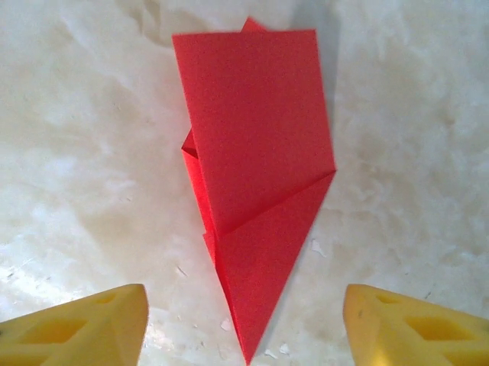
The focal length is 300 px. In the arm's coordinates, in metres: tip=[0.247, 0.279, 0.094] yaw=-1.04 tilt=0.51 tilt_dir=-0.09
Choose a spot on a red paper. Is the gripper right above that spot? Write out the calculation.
Red paper: pixel (257, 148)
Going straight down, the gripper lands at: (198, 239)
Error right in the image ~ 0.030 m
Error up in the image ~ 0.053 m
Image right, in the arm's axes = (cos(yaw), sin(yaw)) = (cos(-1.04), sin(-1.04)) = (0.506, -0.862)
Image up, in the arm's axes = (-sin(yaw), cos(yaw)) = (0.862, 0.506)
Move = error right * image right + error up * image up = 0.030 * (0.506, -0.862) + 0.053 * (0.862, 0.506) = (0.061, 0.001) m
Target = tip + move = (0.247, 0.279) + (0.061, 0.001) = (0.308, 0.280) m
Length of the move = sqrt(0.061**2 + 0.001**2) = 0.061 m
Lined up (within 0.02 m)? 0.061 >= 0.02, so no
